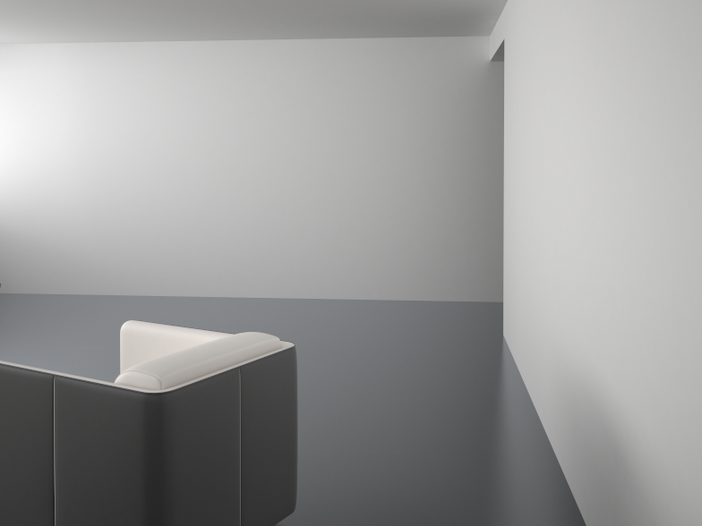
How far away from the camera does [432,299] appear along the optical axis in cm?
758

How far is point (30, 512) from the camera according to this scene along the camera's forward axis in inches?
104

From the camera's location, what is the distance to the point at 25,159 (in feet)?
25.5

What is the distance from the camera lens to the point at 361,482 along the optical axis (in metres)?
3.39

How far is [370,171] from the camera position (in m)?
7.47

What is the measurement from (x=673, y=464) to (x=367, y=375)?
315 cm

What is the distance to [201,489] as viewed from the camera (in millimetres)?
2512

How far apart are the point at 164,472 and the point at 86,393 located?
0.35 meters

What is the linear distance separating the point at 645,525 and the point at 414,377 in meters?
2.79

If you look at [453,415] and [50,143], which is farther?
[50,143]

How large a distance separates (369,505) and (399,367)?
6.75 ft

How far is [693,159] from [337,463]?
232cm

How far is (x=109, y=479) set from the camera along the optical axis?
2.45m

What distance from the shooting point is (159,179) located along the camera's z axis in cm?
768

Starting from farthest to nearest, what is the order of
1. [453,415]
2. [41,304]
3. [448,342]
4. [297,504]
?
[41,304], [448,342], [453,415], [297,504]

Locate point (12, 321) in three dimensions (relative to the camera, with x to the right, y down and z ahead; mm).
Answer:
(-2809, 479, 6611)

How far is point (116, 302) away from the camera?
747 centimetres

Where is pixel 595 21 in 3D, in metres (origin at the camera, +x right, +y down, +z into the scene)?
(0.85, -0.84, 2.67)

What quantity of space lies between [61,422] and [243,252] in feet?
17.0

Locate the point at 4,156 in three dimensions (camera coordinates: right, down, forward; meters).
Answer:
(-3.47, -1.07, 7.81)

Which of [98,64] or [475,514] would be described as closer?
[475,514]

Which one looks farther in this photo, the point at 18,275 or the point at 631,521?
the point at 18,275

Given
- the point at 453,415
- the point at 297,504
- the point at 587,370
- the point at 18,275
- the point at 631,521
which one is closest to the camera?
the point at 631,521
